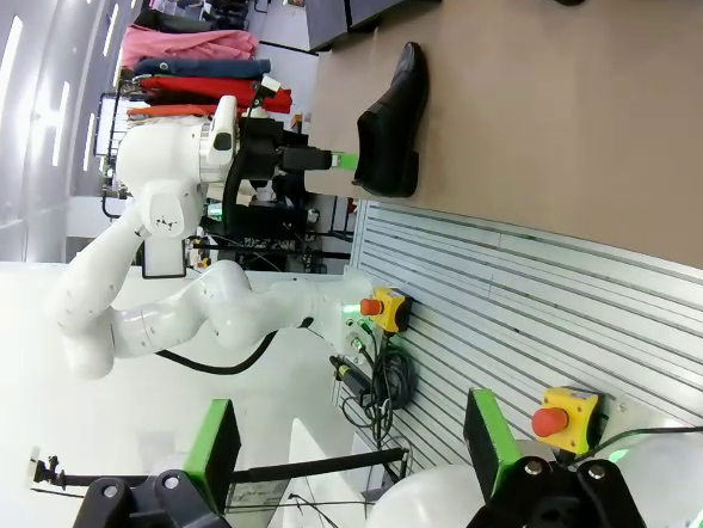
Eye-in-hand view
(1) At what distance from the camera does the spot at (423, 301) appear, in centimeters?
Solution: I'd say 90.2 centimeters.
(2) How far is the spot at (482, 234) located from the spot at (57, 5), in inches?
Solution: 196.1 inches or so.
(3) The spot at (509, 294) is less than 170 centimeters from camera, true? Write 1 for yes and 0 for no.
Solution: 1
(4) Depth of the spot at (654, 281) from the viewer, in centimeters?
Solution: 45.6 centimeters.
